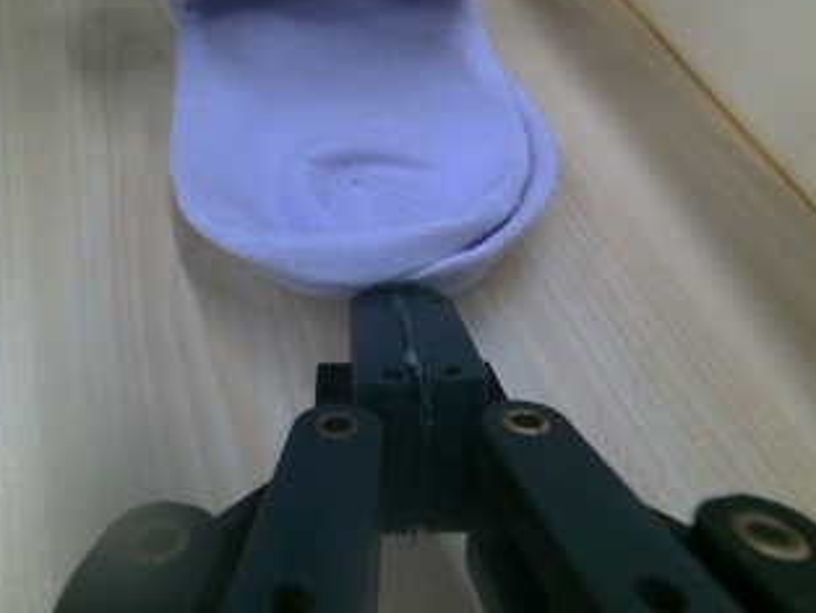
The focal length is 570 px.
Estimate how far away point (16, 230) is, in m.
0.134
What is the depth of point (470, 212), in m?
0.093
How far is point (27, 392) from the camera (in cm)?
11.5
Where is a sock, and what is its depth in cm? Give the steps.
Pixel: (363, 157)
Edges: (173, 140), (551, 140)
Size in the image = 551 - 173 = 378 px
Actual size: about 7.5 cm
Distance = focal length * actual size / size in the image = 570 * 7.5 / 378 = 11.3 cm
